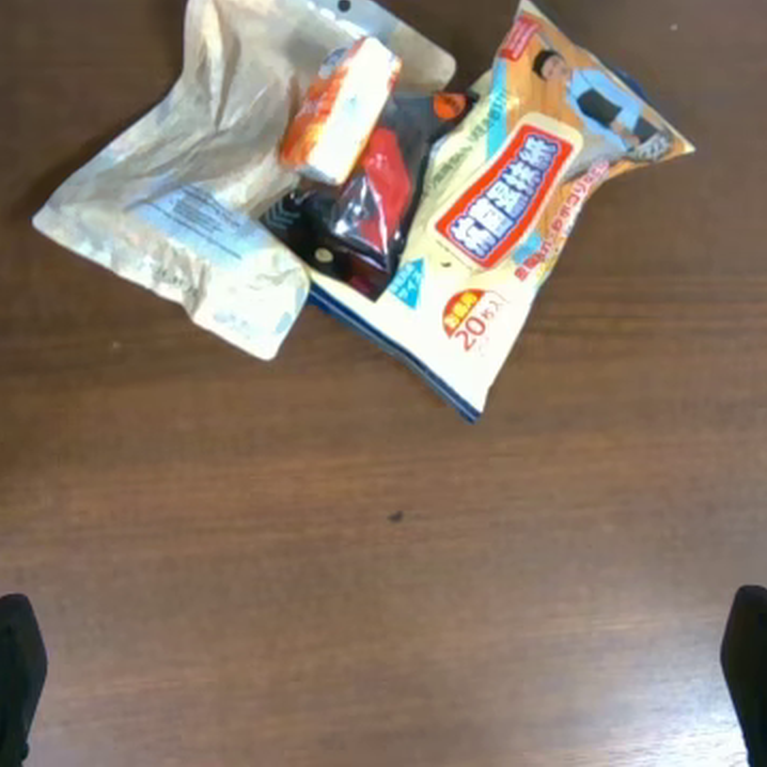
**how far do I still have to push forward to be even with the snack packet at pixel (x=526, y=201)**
32.5 cm forward.

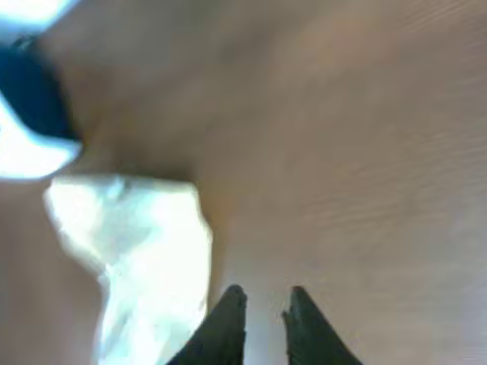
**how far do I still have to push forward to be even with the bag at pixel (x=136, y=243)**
18.0 cm forward.

